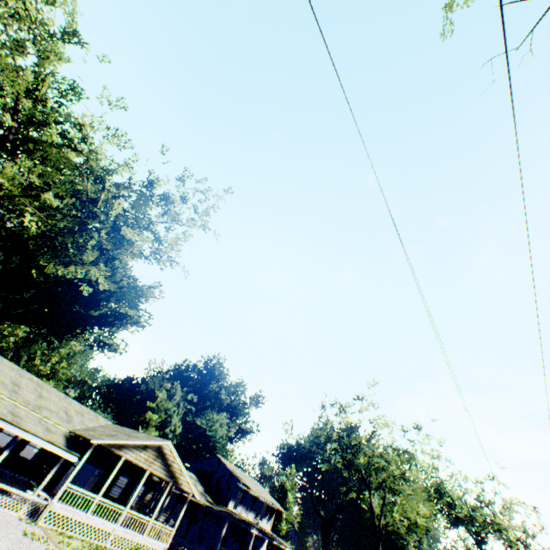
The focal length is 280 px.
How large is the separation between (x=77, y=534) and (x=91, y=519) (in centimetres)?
88

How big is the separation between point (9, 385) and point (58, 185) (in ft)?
57.8

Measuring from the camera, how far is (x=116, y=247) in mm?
14367

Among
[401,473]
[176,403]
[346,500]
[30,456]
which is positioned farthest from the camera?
[346,500]

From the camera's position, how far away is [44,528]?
15.9 m

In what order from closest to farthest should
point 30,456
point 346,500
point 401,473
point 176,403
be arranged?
1. point 30,456
2. point 401,473
3. point 176,403
4. point 346,500

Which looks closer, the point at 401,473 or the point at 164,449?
the point at 164,449

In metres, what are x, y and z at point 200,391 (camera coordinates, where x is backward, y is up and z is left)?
(-57.53, -24.36, 15.55)

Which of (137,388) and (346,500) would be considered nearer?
(137,388)

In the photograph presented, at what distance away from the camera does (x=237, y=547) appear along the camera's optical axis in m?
34.8

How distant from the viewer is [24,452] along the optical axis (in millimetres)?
26766

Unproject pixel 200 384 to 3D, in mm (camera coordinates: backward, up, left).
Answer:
(-59188, -23583, 15999)

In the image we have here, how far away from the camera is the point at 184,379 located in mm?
60500

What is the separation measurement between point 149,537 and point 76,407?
41.1ft

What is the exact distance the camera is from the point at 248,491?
1487 inches

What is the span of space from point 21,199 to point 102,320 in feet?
133

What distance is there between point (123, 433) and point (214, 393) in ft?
125

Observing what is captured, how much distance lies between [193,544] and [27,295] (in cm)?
3976

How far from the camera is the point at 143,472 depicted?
84.2 feet

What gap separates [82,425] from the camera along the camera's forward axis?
76.0 feet

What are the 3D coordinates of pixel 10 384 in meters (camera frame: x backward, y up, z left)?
(-20.34, -8.11, 19.55)

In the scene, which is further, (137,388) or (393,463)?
(137,388)

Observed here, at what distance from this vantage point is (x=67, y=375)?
2734 inches
